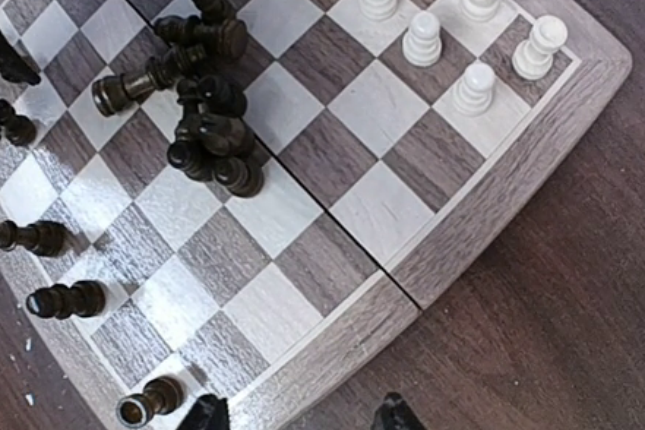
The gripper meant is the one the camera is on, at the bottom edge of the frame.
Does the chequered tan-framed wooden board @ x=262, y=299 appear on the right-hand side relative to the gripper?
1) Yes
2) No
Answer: 2)
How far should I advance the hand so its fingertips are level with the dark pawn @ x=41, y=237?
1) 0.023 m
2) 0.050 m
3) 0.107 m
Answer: 3)
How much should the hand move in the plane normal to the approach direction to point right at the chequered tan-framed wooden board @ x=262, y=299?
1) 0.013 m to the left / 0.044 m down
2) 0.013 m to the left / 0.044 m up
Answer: 1)
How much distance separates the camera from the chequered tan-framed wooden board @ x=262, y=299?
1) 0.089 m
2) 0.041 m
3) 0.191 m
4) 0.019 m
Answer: 3)
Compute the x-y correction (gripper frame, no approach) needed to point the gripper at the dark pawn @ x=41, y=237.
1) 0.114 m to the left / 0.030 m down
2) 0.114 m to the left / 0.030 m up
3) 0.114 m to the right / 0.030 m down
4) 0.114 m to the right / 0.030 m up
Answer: 1)
